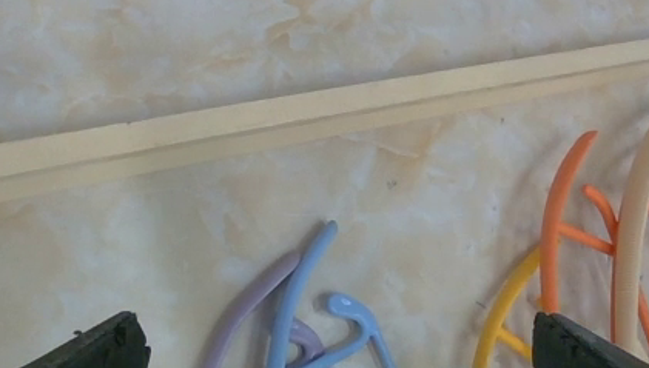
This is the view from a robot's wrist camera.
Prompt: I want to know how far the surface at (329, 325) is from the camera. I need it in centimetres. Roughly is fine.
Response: 32 centimetres

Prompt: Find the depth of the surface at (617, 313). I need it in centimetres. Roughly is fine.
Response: 35 centimetres

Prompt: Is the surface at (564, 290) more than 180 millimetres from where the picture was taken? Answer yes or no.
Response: Yes

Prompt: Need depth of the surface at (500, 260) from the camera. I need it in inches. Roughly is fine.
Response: 15 inches

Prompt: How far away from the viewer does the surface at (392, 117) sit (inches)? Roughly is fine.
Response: 14 inches

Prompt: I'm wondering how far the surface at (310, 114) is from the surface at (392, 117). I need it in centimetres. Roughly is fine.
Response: 8 centimetres

